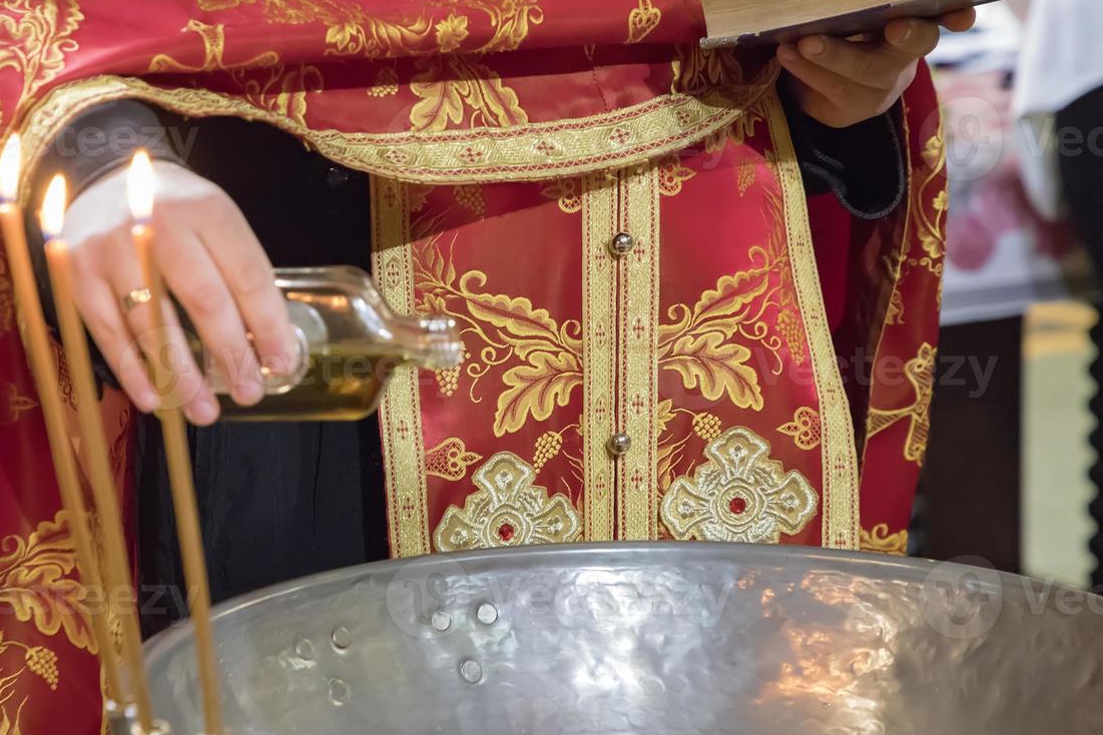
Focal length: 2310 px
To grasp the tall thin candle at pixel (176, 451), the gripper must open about 10 millimeters.
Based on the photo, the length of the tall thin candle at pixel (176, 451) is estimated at 271 millimeters.
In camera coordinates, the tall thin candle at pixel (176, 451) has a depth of 1055 millimeters.
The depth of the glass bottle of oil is 1218 millimeters.
